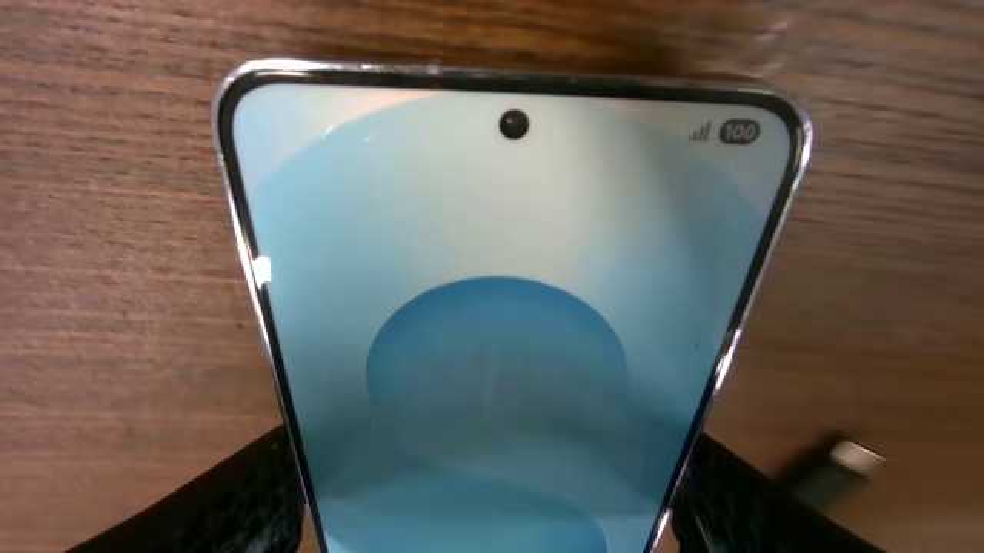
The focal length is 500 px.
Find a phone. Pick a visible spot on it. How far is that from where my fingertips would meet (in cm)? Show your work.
Where the fingertips would meet: at (487, 454), depth ≈ 9.5 cm
Phone: at (508, 225), depth ≈ 6.4 cm
Ahead = object depth − fingertip depth = 6.4 − 9.5 = -3.1 cm
Right of the fingertips ≈ 0.3 cm
Down from the fingertips ≈ -4.1 cm
Total distance = √(ahead² + right² + down²) = √((-3.1)² + 0.3² + (-4.1)²) = 5.1 cm
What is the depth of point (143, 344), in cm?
8.8
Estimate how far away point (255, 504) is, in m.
0.08
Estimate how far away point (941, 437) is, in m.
0.12
